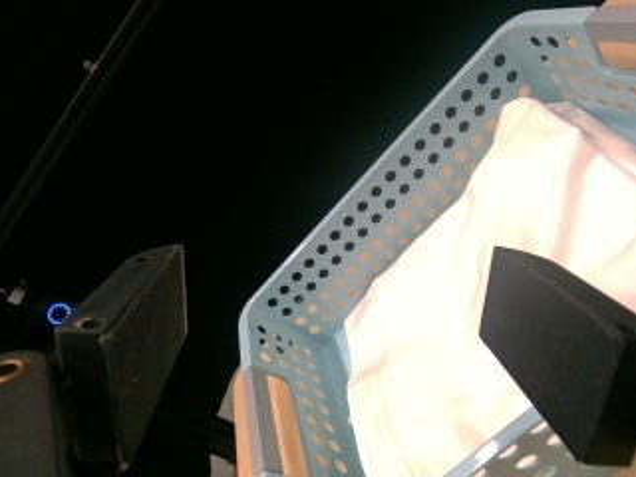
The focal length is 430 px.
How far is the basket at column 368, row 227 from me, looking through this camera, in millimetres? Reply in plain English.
Depth: 338 millimetres.

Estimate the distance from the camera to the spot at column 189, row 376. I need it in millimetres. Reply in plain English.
That's 1261 millimetres.

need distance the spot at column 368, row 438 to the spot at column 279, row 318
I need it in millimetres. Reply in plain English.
I get 126 millimetres.

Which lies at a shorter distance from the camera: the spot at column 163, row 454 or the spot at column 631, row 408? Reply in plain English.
I'd say the spot at column 631, row 408.

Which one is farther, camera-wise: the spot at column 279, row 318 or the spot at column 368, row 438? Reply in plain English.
Looks like the spot at column 279, row 318.

